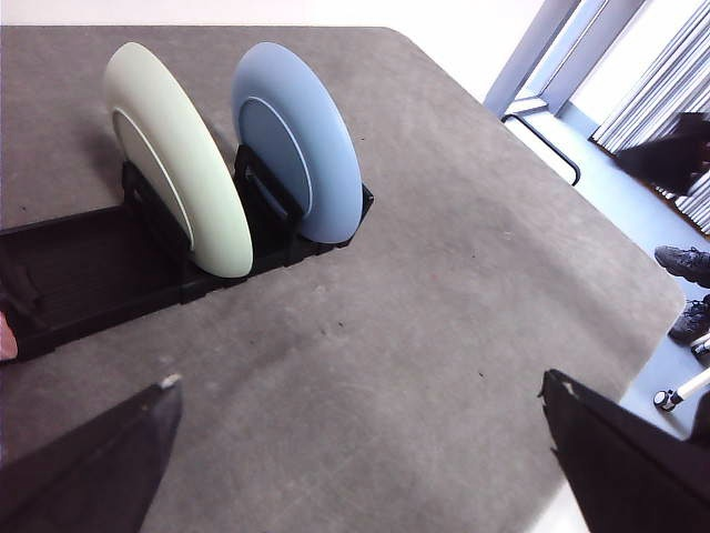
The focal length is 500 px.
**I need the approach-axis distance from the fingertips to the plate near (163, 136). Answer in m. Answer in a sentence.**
The approach-axis offset between the TCP and the plate near (163, 136) is 0.236 metres.

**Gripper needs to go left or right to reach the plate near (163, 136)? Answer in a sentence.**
With respect to the fingers, the plate near (163, 136) is located on the left.

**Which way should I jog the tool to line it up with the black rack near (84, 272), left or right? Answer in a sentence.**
To center on the black rack near (84, 272), the arm must translate left.

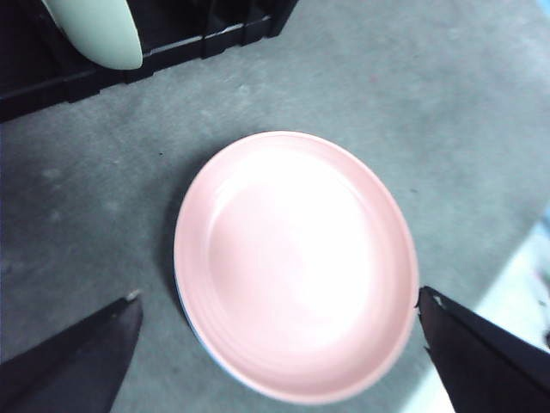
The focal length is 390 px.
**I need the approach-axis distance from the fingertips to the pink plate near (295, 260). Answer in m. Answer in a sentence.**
The approach-axis offset between the TCP and the pink plate is 0.173 metres.

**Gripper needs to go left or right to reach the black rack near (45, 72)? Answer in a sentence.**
With respect to the fingers, the black rack is located on the left.

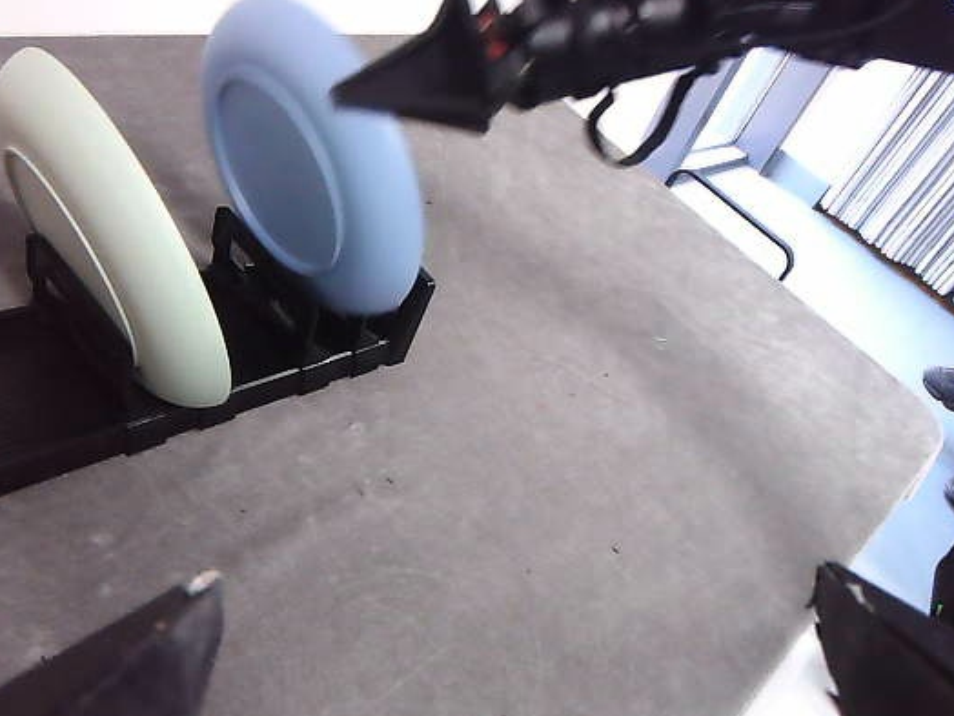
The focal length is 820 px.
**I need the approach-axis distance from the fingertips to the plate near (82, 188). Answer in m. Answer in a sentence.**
The approach-axis offset between the TCP and the plate near (82, 188) is 0.262 metres.

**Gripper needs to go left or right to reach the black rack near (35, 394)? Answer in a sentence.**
With respect to the fingers, the black rack is located on the left.

